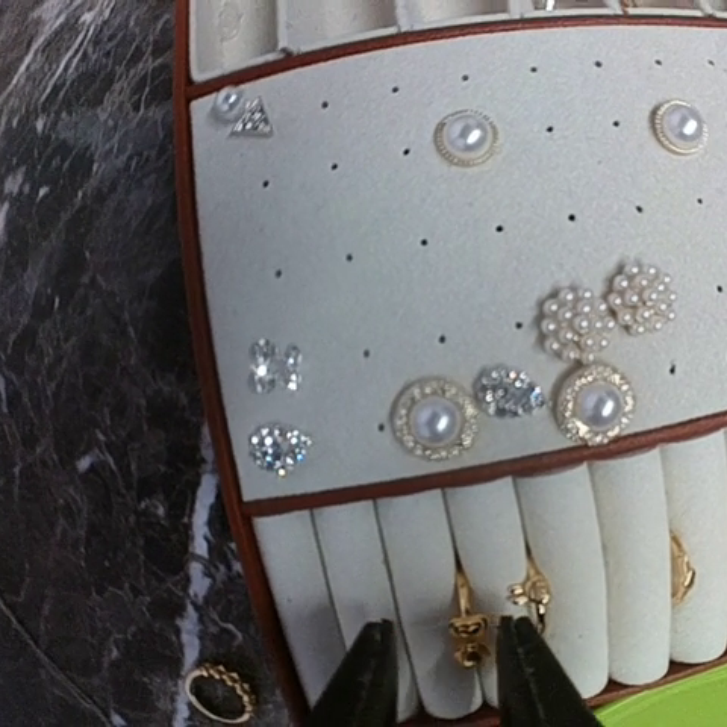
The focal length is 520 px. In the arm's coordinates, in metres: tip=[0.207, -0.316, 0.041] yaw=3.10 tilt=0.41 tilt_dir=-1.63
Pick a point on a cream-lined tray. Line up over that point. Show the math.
Cream-lined tray: at (418, 258)
Where the gripper would land: (447, 626)
Gap right in the picture ≈ -0.004 m
Gap up in the picture ≈ 0.074 m
Picture right, in the arm's axes = (cos(yaw), sin(yaw)) = (cos(3.10), sin(3.10)) = (-0.999, 0.042)
Picture up, in the arm's axes = (-sin(yaw), cos(yaw)) = (-0.042, -0.999)
Move = gap right × picture right + gap up × picture up = -0.004 × (-0.999, 0.042) + 0.074 × (-0.042, -0.999) = (0.001, -0.074) m
Target = tip + move = (0.207, -0.316) + (0.001, -0.074) = (0.208, -0.390) m
Distance to move = √(0.001² + (-0.074)²) = 0.074 m
Lined up already (within 0.02 m)? 0.074 ≥ 0.02, so no
